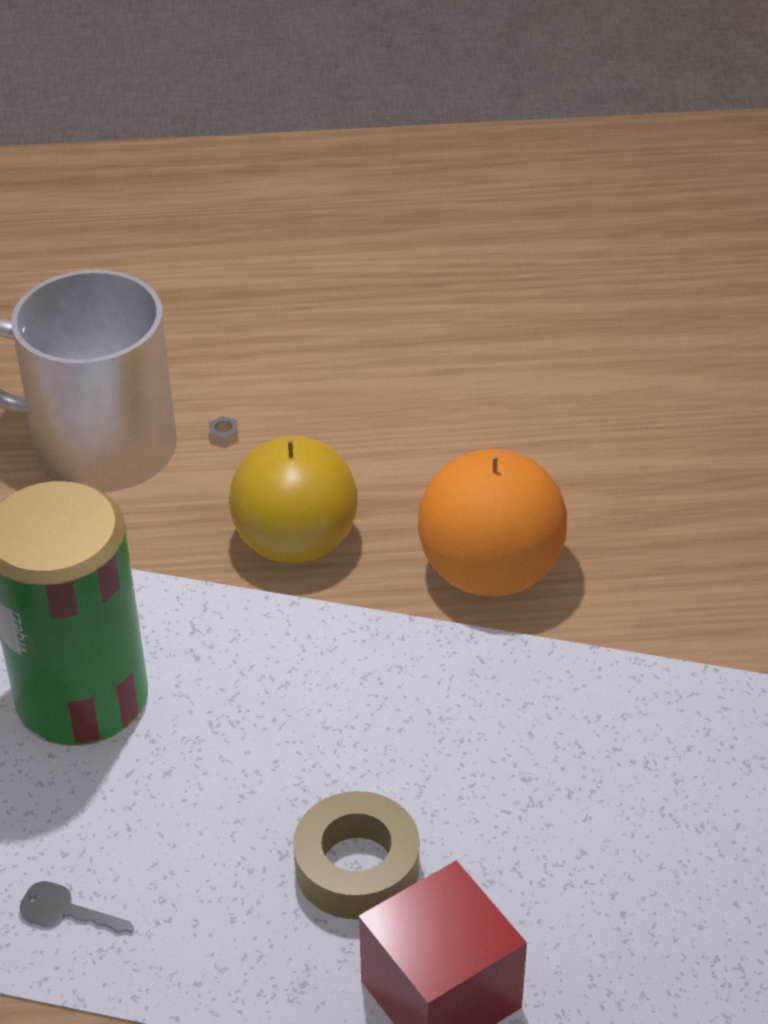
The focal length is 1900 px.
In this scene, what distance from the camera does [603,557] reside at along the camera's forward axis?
1.019 metres

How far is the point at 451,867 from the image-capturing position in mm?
814

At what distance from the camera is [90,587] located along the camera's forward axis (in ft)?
2.803

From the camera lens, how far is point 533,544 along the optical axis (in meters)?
0.956

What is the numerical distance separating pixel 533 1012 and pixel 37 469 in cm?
43.5

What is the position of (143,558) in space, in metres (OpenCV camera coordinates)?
(-0.129, 0.025, 1.022)

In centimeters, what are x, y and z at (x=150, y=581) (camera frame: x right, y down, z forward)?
(-12.4, 3.7, 100.8)

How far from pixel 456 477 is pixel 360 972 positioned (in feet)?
0.853

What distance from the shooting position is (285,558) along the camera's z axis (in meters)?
0.994

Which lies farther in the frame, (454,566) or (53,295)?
(53,295)

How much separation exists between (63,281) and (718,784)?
17.57 inches

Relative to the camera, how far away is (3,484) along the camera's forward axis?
106.4cm

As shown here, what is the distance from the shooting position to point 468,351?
1.145 meters

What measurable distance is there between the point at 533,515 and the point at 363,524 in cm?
12.0

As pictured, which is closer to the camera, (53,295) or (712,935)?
(712,935)

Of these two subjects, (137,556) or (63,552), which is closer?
(63,552)

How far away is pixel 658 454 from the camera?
1.078 meters
